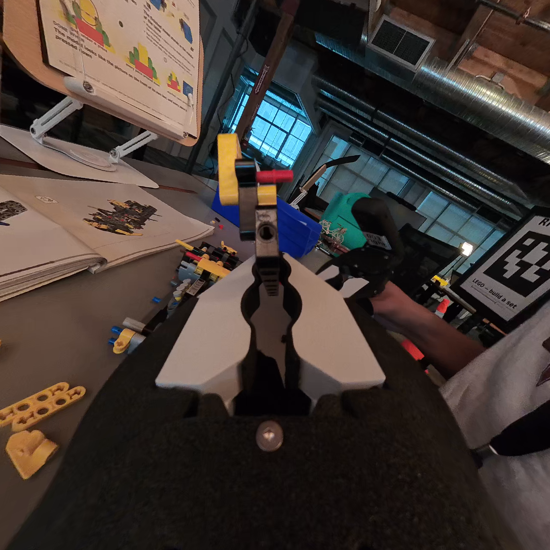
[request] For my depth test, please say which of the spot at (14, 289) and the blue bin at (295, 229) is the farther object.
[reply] The blue bin at (295, 229).
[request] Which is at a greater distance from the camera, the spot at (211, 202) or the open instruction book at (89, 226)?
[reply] The spot at (211, 202).
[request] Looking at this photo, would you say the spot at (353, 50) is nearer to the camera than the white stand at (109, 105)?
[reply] Nope.
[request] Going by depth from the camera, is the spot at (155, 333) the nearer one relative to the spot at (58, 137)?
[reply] Yep.
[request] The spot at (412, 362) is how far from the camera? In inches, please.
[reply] 2.8 inches.
